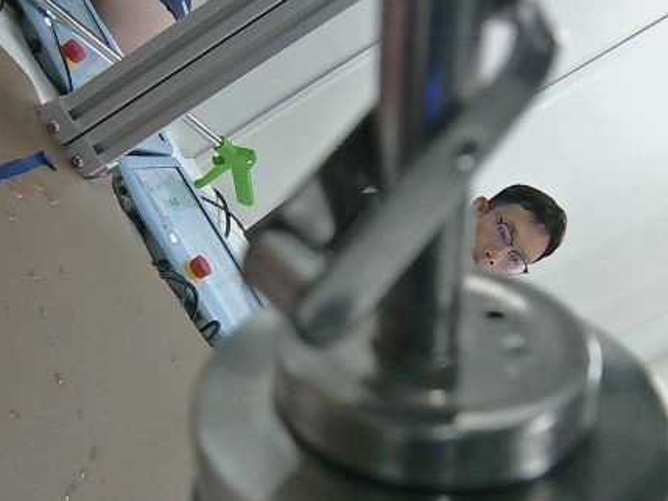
> What's the depth of point 343,397 in this frame?
approximately 5.2 in
> What's the depth of point 195,217 in this frame?
approximately 41.6 in
> What's the depth of point 156,490 in this frame?
approximately 18.1 in
> What's the depth of point 33,100 in this frame?
approximately 23.1 in
> What's the depth of point 73,325 in this frame?
approximately 18.6 in
> What's the depth of point 460,447 in this frame?
approximately 5.0 in
> Find the depth of point 38,193.
approximately 20.5 in
> distance point 195,217 and point 73,325
approximately 23.3 in
